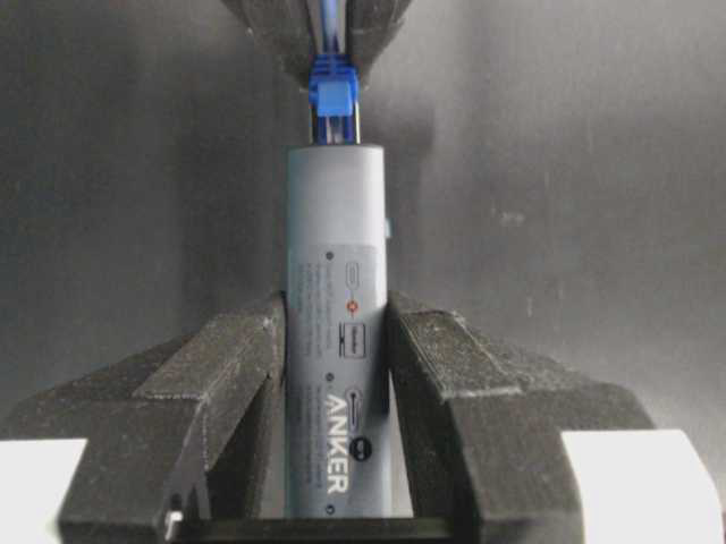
The distance from the camera to point (144, 124) is 16.6 cm.
